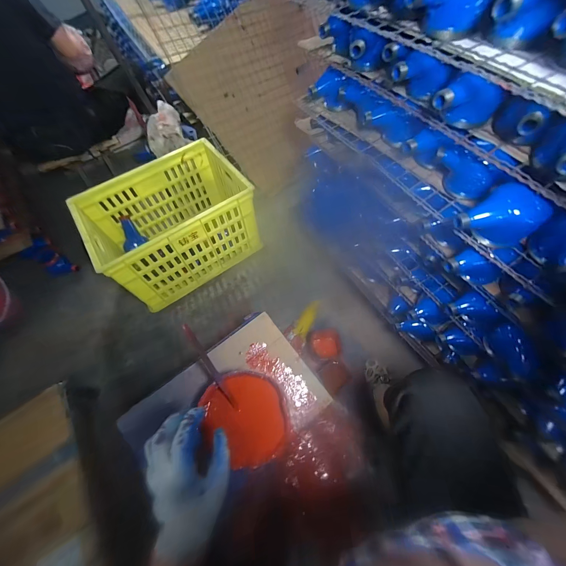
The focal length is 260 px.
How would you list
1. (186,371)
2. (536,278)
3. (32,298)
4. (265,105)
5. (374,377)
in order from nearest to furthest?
(536,278), (186,371), (374,377), (32,298), (265,105)

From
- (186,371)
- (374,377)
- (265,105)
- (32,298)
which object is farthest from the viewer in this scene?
(265,105)

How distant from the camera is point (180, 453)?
0.297 metres

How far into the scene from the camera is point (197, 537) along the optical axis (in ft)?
0.955

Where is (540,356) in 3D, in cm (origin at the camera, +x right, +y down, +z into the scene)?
(45.4, 12.9, 46.1)

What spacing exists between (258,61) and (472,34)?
35.97 inches

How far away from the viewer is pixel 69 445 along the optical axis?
70.1cm

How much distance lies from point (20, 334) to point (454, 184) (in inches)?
51.28

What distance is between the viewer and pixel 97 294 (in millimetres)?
990

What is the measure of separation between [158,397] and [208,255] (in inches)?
19.89

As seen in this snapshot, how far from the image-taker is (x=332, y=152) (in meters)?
0.720

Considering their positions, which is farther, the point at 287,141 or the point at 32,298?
the point at 287,141

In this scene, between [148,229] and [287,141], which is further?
[287,141]

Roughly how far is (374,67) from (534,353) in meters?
0.625

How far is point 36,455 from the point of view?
792mm

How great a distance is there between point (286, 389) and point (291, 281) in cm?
49.7

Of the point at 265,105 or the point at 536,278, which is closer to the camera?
the point at 536,278

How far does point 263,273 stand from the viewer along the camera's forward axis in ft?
3.348

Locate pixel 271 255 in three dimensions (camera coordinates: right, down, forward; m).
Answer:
(-0.047, -0.110, 1.046)

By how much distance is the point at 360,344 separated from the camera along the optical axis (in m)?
0.837

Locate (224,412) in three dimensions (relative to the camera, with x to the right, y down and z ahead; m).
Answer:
(-0.114, 0.251, 0.506)

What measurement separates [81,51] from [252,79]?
61.4 centimetres

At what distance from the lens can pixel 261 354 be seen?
59.9cm
